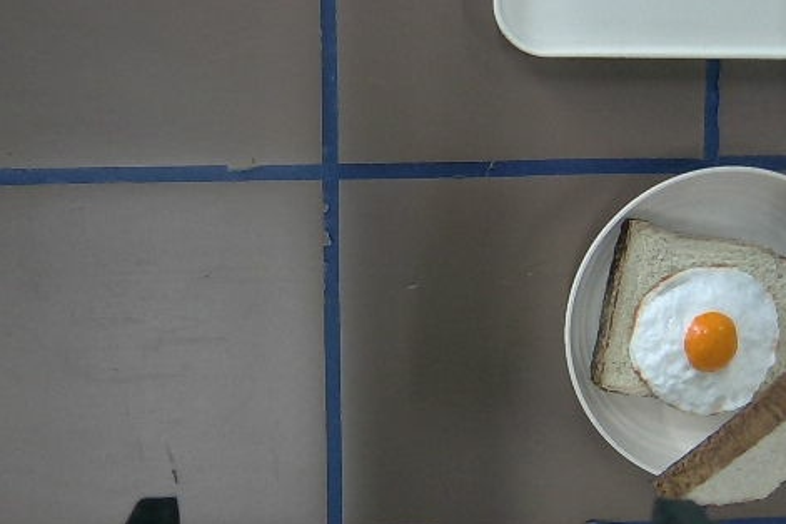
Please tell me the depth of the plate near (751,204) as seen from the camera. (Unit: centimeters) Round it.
In camera coordinates, the plate near (751,204) has a depth of 48 cm.
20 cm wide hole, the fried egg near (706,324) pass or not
yes
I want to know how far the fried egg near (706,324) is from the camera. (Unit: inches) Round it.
In this image, the depth of the fried egg near (706,324) is roughly 18 in.
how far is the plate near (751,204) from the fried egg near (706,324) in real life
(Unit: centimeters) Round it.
Measured point to point, the fried egg near (706,324) and the plate near (751,204) are 8 cm apart.
